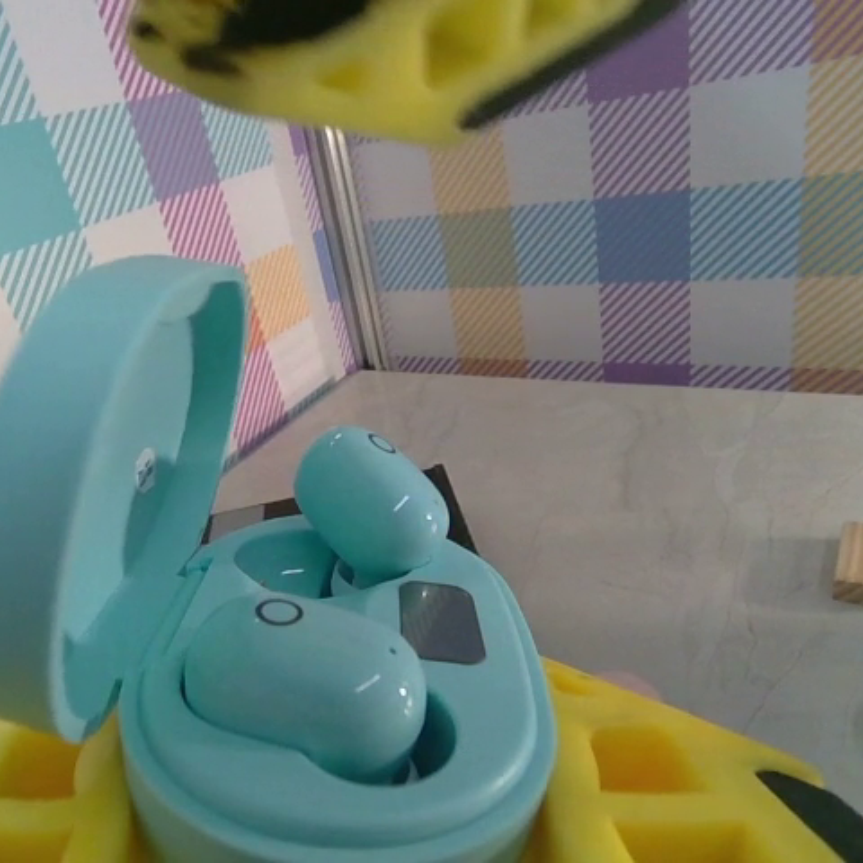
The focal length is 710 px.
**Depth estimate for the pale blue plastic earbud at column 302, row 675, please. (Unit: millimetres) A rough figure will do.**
56 millimeters

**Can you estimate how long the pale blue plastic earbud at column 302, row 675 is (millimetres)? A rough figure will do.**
21 millimeters

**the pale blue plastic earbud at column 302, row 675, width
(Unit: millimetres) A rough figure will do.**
12 millimeters

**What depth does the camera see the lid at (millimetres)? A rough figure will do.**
47 millimeters

